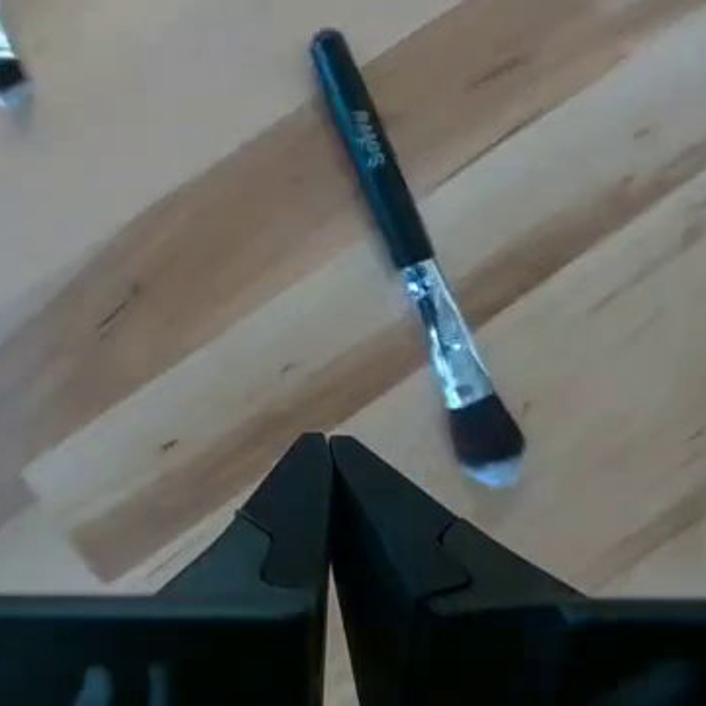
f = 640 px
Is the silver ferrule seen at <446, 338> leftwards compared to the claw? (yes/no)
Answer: no
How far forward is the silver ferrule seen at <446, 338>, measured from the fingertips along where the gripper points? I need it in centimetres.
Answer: roughly 9.2 centimetres
